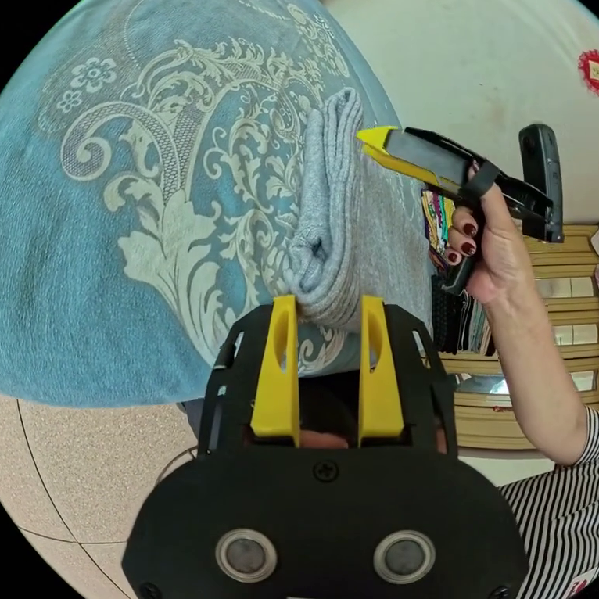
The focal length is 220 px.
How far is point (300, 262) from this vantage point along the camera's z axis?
0.574 feet

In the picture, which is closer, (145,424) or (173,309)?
(173,309)

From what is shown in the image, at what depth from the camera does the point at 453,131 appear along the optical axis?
611mm

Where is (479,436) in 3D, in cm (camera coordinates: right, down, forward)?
(125.8, 99.4, 102.5)

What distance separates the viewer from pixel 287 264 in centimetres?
18.0

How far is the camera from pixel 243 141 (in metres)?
0.146

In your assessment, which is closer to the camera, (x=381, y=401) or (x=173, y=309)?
(x=381, y=401)

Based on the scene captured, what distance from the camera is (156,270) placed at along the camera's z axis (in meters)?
0.102

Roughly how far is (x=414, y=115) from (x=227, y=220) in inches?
37.16

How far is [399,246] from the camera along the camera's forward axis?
14.14 inches

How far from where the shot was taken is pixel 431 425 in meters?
0.055

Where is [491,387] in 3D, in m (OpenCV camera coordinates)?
(1.303, 0.612, 1.055)

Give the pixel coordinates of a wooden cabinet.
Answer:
[570,360]

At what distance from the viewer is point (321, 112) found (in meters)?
0.222

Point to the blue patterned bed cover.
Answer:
[104,236]

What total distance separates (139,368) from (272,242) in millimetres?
126

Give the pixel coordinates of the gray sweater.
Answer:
(332,220)

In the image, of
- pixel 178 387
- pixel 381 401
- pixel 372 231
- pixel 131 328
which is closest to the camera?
pixel 381 401

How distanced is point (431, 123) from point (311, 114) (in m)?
0.808

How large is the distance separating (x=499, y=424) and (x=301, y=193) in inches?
72.27
